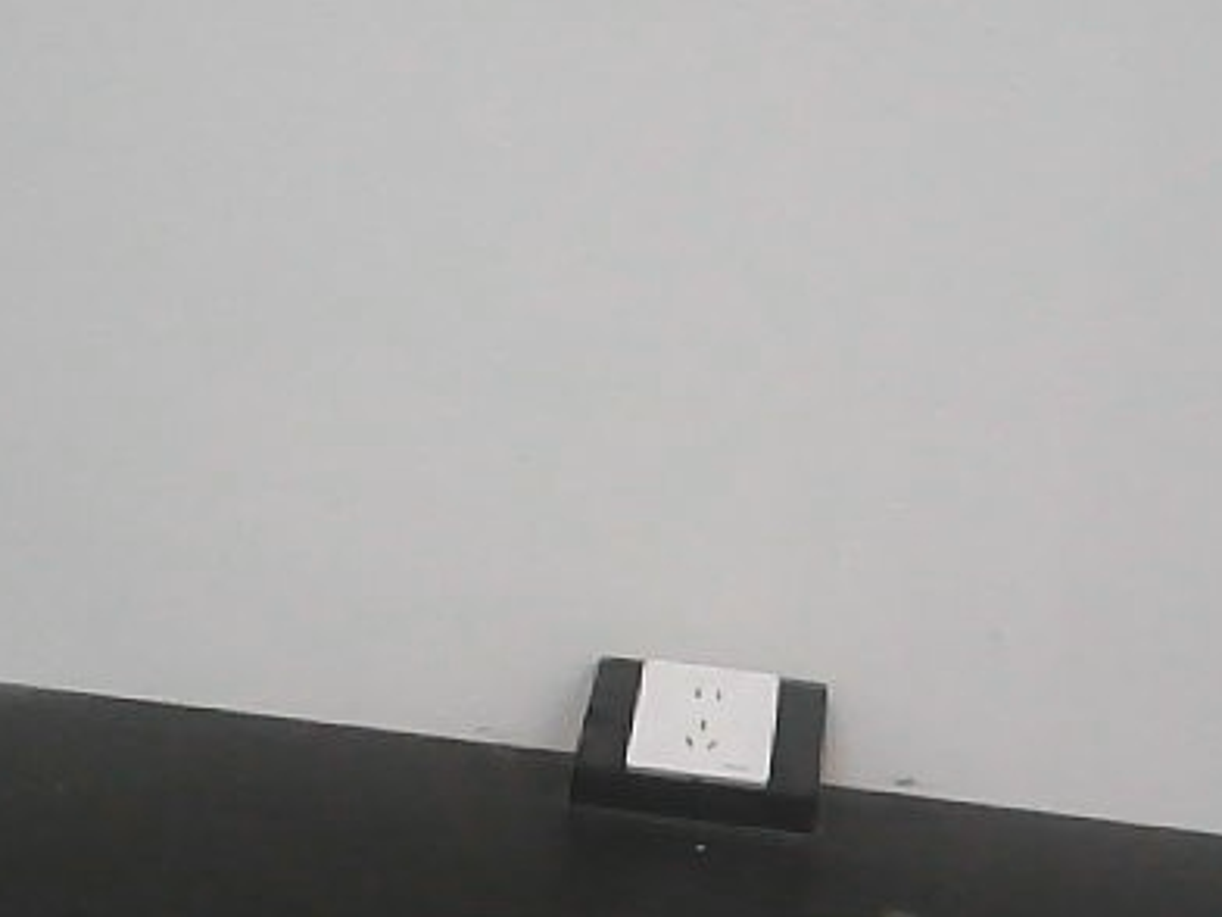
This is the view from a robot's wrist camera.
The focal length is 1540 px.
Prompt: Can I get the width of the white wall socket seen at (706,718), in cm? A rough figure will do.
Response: ~8 cm

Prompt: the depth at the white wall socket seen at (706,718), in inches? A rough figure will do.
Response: ~37 in

